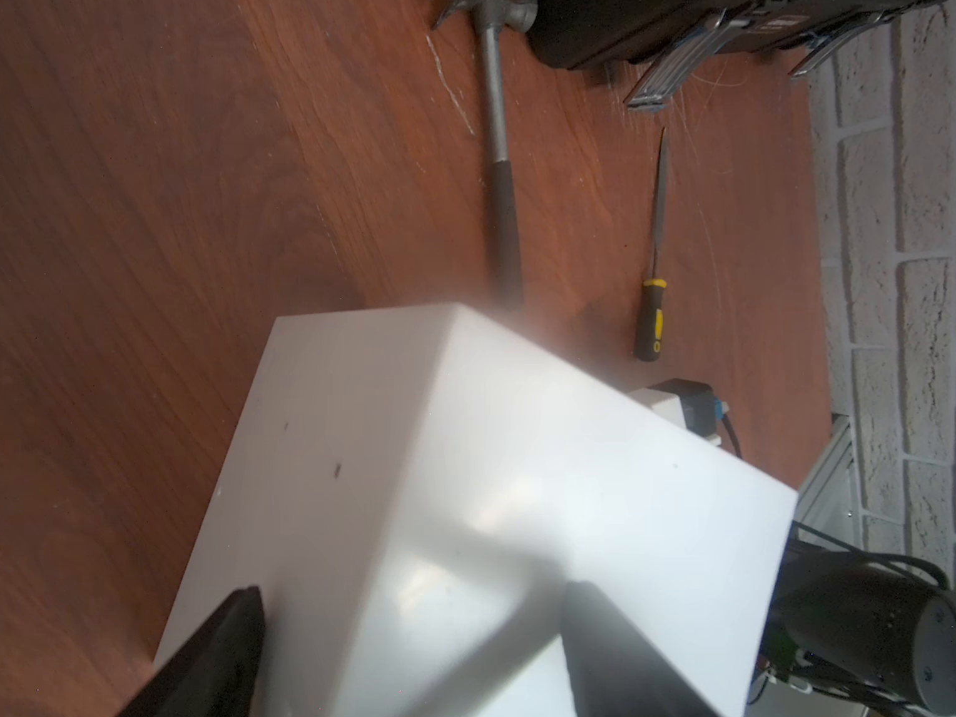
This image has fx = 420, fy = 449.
> Suppose the photo is turned upside down. Does the yellow-and-black screwdriver @ (647, 348) end up nearer the bottom than the hammer @ (497, 12)?
no
> In pixel coordinates where y counts downward from the top row, which of the hammer @ (497, 12) or the yellow-and-black screwdriver @ (647, 348) has the larger y value?
the yellow-and-black screwdriver
> To carry the yellow-and-black screwdriver @ (647, 348) over to the hammer @ (497, 12), should the arm head toward the left side of the frame?
yes
> Which should a helper touch first if told to work through the objects from left to right in this photo, the hammer @ (497, 12) or the yellow-and-black screwdriver @ (647, 348)?
the hammer
> If the gripper always grabs whichever remaining object is closest to the camera, would it grab the hammer @ (497, 12) earlier than the yellow-and-black screwdriver @ (647, 348)?
yes
> Would the hammer @ (497, 12) need a longer hook than the yellow-and-black screwdriver @ (647, 348) to pull it in to the camera?
no
